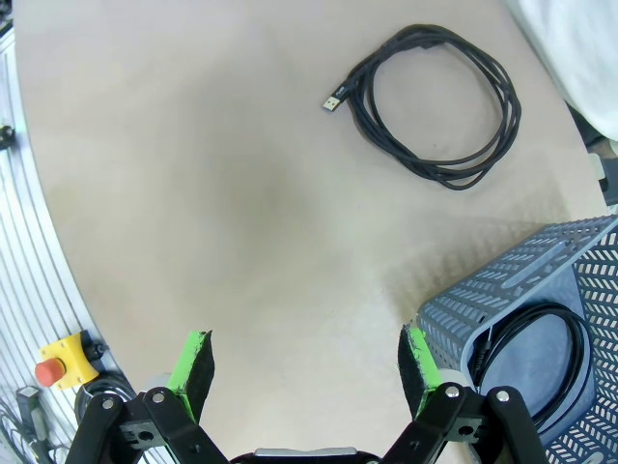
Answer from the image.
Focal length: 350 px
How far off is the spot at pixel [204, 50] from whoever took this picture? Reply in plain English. The spot at pixel [204, 50] is at a depth of 31.0 centimetres.
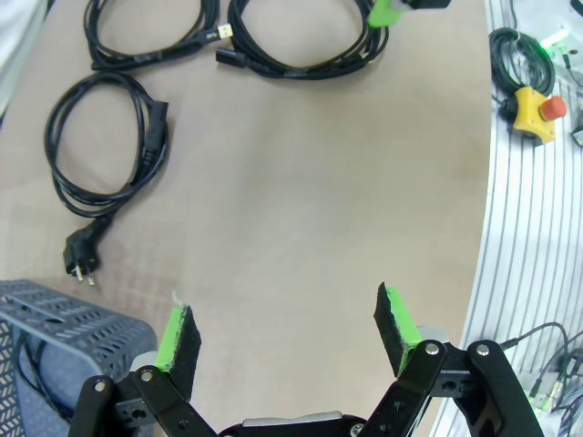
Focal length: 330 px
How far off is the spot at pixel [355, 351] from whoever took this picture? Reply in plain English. The spot at pixel [355, 351] is at a depth of 30.3 centimetres.
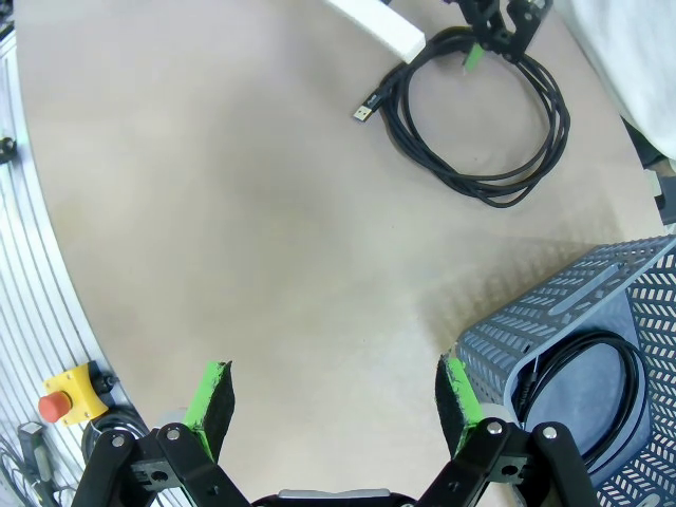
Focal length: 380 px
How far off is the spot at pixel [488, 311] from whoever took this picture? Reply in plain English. The spot at pixel [488, 311] is at a depth of 32.3 centimetres.
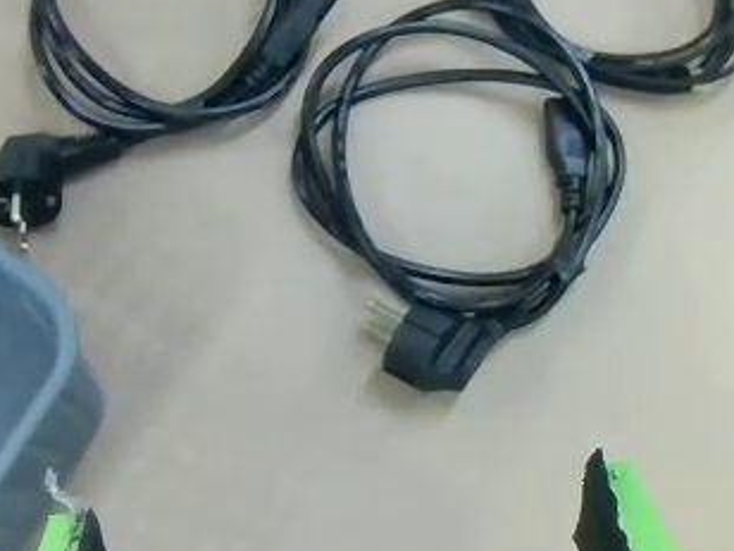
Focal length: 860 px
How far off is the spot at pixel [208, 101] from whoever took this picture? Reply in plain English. The spot at pixel [208, 101] is at a depth of 39.2 centimetres.
